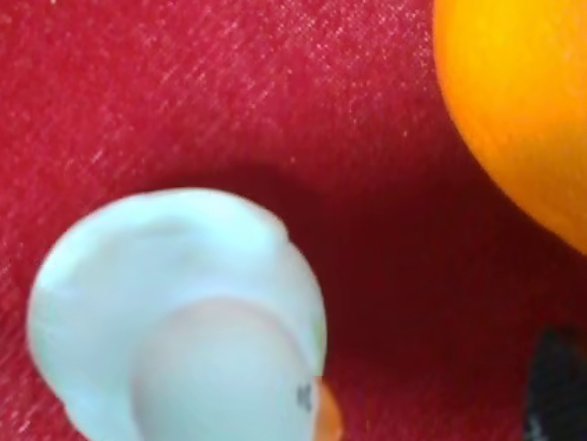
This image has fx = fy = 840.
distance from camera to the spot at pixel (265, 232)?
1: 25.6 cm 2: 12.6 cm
2
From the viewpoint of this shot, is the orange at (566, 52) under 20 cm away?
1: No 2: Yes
2
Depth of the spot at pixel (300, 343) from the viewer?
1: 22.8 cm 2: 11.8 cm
2
